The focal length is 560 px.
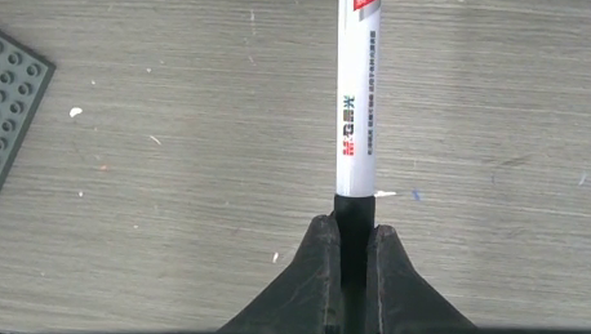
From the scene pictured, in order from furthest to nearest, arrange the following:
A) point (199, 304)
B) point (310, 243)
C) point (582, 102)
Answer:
point (199, 304), point (582, 102), point (310, 243)

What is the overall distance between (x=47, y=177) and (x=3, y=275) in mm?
96

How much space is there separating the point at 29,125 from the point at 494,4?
1.163 feet

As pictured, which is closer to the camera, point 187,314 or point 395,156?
point 395,156

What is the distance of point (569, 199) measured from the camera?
36.4cm

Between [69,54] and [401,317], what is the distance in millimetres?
409

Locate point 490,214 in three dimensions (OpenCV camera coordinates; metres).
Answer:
(0.138, 0.034, 0.379)

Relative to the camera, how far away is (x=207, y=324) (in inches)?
17.72

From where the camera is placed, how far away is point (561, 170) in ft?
1.185

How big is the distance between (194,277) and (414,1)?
0.263 metres

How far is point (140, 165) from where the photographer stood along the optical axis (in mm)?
437

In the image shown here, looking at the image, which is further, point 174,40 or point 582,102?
point 174,40

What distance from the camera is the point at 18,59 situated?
43.3cm

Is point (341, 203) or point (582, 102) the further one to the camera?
point (582, 102)

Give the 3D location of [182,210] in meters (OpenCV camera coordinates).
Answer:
(-0.083, 0.033, 0.436)

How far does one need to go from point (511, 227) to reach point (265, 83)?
0.202 m

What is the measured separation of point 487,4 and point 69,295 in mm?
391

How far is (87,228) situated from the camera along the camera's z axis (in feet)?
1.505

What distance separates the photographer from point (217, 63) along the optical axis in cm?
40.7

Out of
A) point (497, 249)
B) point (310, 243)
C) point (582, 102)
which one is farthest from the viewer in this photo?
point (497, 249)

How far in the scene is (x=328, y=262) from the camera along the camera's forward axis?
11.0 centimetres

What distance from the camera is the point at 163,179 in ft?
1.426

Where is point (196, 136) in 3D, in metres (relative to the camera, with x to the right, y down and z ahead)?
(-0.070, -0.023, 0.421)
